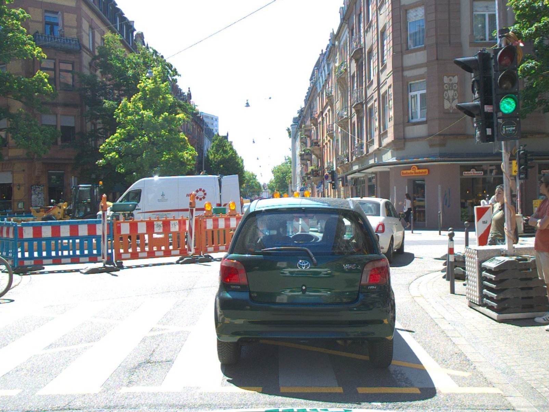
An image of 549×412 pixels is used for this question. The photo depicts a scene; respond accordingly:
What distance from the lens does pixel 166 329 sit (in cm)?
663

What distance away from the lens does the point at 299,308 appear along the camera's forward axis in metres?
4.53

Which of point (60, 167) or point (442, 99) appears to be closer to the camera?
point (442, 99)

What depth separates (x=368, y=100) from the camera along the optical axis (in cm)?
3623

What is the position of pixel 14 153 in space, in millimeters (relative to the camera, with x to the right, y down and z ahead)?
(-18253, -3507, 38999)

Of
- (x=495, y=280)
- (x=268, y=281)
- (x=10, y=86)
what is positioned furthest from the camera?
(x=10, y=86)

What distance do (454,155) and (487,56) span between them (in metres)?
20.9

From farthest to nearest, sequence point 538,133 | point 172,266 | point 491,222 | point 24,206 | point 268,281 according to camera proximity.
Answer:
point 24,206, point 538,133, point 172,266, point 491,222, point 268,281

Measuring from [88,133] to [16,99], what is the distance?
733cm

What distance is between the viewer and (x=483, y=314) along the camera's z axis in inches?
282

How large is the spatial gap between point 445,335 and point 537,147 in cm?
2410

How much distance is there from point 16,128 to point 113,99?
30.6ft

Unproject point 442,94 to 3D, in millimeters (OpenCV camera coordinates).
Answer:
(8263, -5237, 27137)

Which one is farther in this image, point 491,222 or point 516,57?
point 491,222

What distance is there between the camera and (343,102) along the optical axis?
1892 inches

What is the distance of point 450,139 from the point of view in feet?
89.2

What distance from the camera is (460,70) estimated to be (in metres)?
7.39

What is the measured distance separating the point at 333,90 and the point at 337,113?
269 cm

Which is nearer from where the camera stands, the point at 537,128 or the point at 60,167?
the point at 537,128

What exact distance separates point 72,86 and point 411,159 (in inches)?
990

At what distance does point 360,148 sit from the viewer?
40.2m

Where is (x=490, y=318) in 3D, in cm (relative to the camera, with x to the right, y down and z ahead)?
(270, 134, 691)

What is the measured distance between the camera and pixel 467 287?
7.71 m
